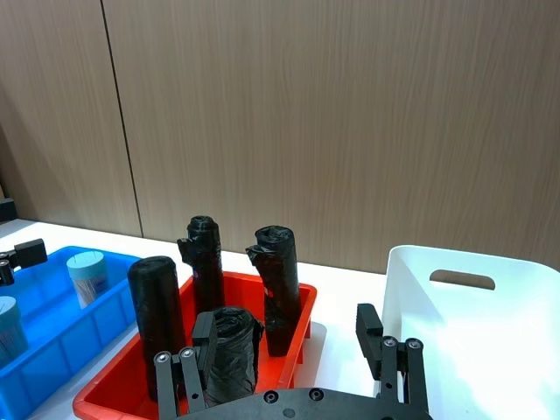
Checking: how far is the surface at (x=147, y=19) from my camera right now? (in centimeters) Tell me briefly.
58.3 centimeters or so.

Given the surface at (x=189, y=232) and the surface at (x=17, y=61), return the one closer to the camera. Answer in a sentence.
Pretty sure it's the surface at (x=189, y=232).

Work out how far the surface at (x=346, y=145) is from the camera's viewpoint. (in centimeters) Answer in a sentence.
It's roughly 55.5 centimeters from the lens.

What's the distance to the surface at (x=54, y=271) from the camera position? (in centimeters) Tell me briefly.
54.2 centimeters or so.

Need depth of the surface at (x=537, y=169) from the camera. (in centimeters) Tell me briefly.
Roughly 48.1 centimeters from the viewpoint.

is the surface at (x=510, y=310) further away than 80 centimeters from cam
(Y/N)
N.

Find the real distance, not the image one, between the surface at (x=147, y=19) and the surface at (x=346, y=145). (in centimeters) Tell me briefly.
Roughly 40.2 centimeters.

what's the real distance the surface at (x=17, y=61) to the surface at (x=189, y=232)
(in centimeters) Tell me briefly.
Estimated: 58.3 centimeters.

